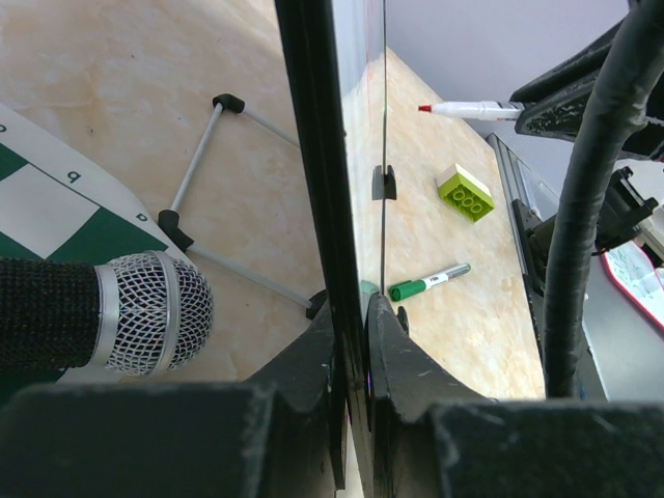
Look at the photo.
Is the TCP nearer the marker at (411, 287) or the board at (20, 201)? Go with the board.
